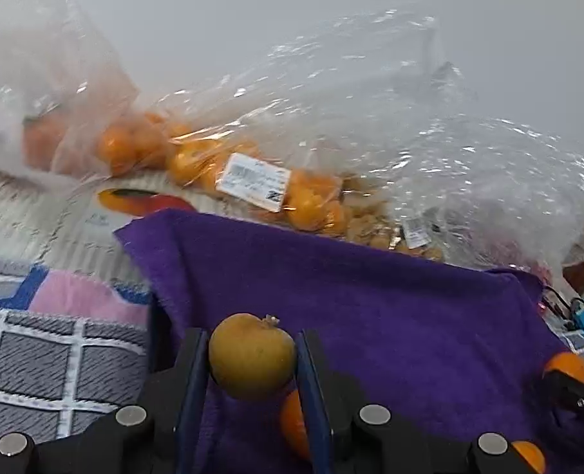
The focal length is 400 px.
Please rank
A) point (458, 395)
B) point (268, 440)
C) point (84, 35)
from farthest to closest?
point (458, 395) > point (84, 35) > point (268, 440)

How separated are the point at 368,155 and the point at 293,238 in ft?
0.502

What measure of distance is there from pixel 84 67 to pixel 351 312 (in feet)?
0.802

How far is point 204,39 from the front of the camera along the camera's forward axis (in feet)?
1.140

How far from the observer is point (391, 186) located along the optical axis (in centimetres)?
36.3

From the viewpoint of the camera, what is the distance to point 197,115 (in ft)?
1.078

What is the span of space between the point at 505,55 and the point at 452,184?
0.217 m

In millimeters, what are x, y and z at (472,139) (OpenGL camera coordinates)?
(178, 94, -350)

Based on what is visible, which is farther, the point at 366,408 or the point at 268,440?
the point at 268,440

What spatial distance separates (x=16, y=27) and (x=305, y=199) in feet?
0.832

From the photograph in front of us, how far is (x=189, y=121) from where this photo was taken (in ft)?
1.083

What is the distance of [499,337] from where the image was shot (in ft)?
1.015

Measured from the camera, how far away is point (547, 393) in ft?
0.683

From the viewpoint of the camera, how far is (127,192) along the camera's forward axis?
0.291 m

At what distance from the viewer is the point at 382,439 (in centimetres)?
7.1

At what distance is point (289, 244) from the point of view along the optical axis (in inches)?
10.23

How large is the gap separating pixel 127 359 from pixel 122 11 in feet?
1.069

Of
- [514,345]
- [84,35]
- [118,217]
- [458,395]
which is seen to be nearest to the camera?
[84,35]

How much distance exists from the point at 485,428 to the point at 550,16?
1.631 feet

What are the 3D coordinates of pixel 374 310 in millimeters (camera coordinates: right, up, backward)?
(60, -53, -280)

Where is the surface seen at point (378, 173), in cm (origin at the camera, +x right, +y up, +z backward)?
(8.4, 6.1, -37.4)

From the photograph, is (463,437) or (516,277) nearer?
(463,437)

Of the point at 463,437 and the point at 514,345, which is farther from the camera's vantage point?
the point at 514,345
